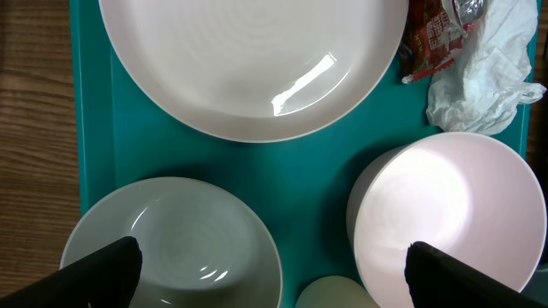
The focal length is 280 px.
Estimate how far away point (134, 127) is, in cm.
18.6
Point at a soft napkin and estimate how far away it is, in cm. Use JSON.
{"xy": [478, 91], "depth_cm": 17.4}
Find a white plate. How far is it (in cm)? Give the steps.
Location: (258, 68)
Endpoints: (127, 71), (385, 71)
Apparent span = 385 - 127 = 258 px
Real span ≈ 15.8 cm
Distance from the camera = focal length * real span / apparent span = 280 * 15.8 / 258 = 17.1 cm
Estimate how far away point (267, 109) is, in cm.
18.9
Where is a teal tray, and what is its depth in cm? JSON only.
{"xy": [292, 176], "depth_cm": 19.7}
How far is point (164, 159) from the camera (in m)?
0.189
